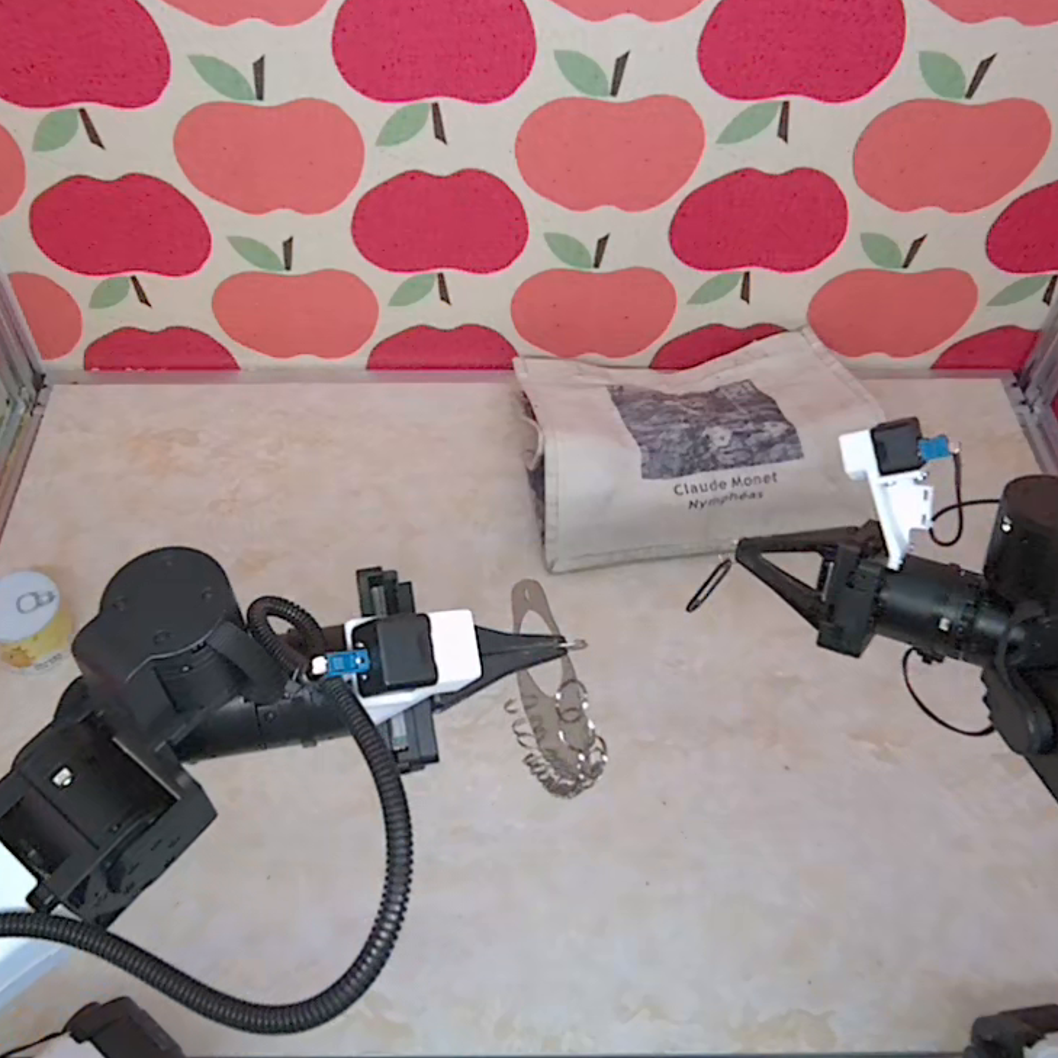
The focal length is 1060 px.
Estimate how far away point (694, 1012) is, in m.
0.803
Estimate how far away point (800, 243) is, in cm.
115.2
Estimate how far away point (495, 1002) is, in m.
0.815
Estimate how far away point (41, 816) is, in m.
0.478
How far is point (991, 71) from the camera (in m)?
0.994
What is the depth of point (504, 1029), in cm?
79.9
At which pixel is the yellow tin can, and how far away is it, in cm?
(25, 614), 97.2 cm
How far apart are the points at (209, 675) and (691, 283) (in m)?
0.855
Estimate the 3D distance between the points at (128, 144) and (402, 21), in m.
0.303
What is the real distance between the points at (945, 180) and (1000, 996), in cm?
75.5
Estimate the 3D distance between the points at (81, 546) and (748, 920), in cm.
73.1
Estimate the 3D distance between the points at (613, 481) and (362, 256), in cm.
37.8
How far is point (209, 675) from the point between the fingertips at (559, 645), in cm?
18.3
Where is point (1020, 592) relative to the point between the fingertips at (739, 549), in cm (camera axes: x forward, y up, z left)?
-12.7, -1.7, -13.2
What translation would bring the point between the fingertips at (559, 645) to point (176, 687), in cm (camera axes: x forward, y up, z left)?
-8.6, -0.5, 17.6
